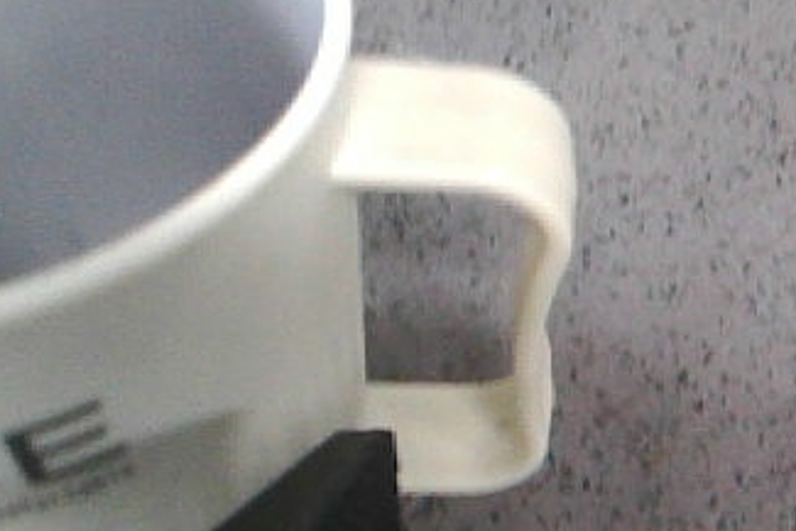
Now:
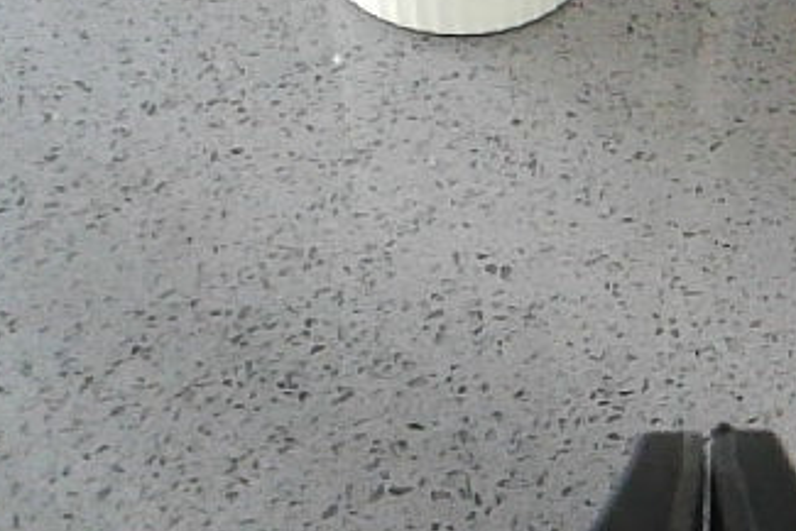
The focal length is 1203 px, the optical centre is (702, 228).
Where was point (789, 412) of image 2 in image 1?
out of view
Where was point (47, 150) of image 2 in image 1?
out of view
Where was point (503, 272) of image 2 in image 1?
out of view
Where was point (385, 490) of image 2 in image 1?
out of view
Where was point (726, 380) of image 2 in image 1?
out of view
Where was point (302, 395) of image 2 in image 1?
out of view
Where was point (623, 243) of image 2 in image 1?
out of view
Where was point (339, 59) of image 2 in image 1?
out of view
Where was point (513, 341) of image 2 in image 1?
out of view
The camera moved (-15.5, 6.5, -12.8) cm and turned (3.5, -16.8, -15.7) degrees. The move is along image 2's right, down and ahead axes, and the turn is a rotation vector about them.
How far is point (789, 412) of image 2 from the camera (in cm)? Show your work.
Match in image 1: out of view, so can't triangulate
Depth ≈ 26.4 cm
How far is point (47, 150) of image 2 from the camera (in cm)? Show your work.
Match in image 1: out of view, so can't triangulate
Depth ≈ 28.8 cm
